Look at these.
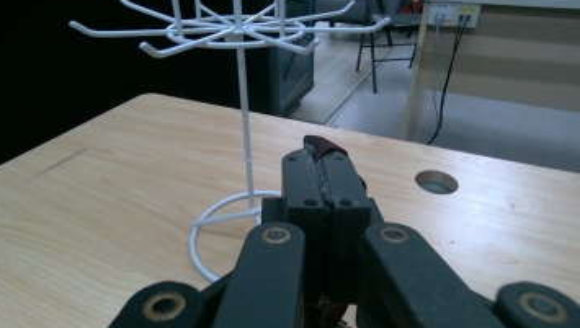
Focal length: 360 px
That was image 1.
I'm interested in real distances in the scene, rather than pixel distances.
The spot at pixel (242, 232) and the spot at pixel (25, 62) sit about 821 mm from each other.
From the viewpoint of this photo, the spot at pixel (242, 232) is 366 mm away.
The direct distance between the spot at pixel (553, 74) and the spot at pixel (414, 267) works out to 1628 mm.
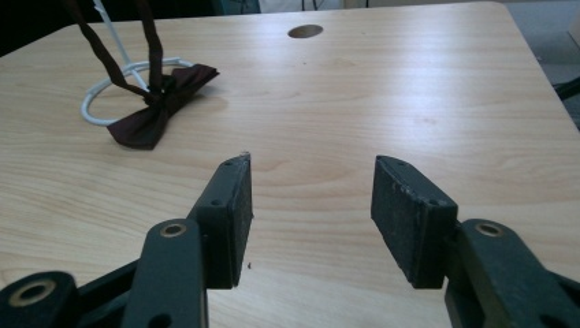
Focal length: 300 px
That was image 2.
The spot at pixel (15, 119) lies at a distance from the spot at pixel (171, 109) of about 208 mm.
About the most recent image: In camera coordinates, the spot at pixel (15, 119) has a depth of 344 mm.
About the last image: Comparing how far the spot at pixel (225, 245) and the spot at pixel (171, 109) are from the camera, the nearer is the spot at pixel (225, 245).
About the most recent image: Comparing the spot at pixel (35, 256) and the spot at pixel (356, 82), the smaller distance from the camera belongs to the spot at pixel (35, 256).
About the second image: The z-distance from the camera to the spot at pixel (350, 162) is 219 mm.
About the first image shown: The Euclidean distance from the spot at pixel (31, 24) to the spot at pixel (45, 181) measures 610 mm.
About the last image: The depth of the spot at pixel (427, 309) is 142 mm.
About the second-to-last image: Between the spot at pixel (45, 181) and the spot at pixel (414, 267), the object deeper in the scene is the spot at pixel (45, 181).
